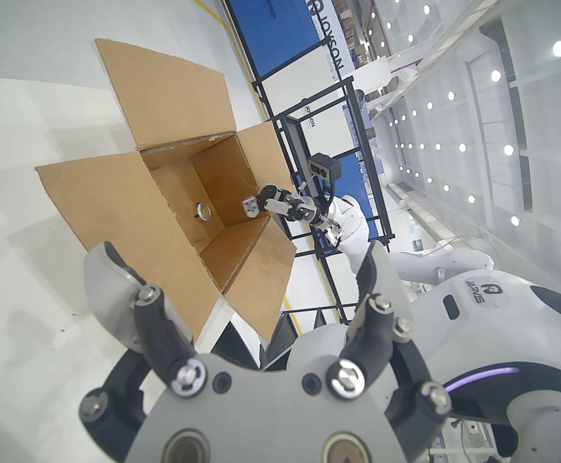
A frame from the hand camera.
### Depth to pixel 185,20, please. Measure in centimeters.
Roughly 184.5 centimeters.

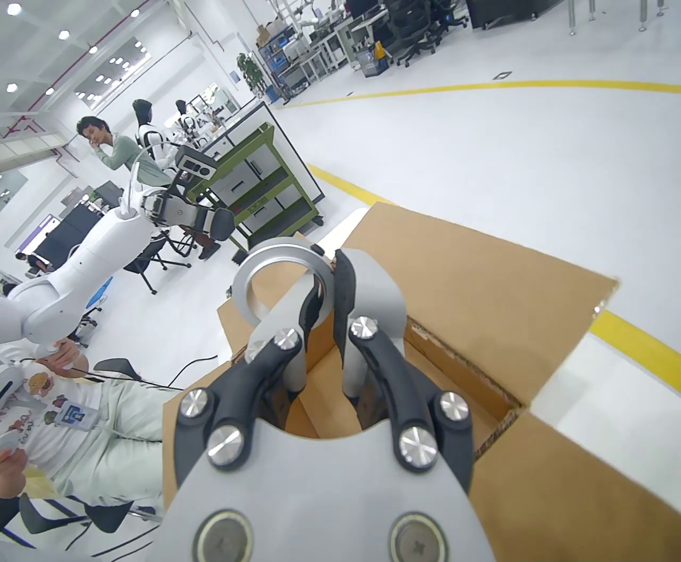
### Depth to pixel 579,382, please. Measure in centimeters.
Roughly 27.3 centimeters.

